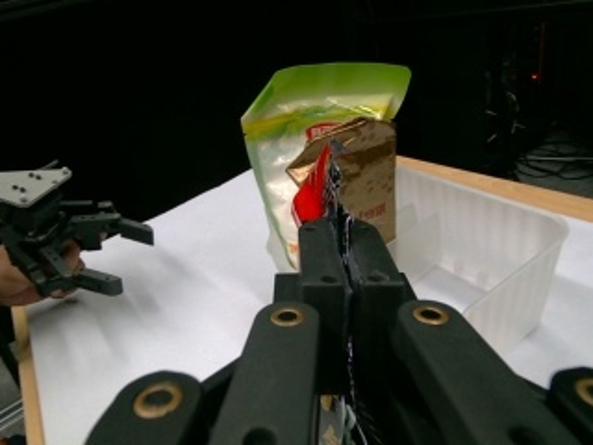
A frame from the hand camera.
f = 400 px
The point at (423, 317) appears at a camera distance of 71mm.
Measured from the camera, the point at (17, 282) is 428mm away.
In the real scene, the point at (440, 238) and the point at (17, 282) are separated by 437mm, point to point.
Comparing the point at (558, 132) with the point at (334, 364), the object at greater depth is the point at (558, 132).
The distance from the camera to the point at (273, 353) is 62mm.
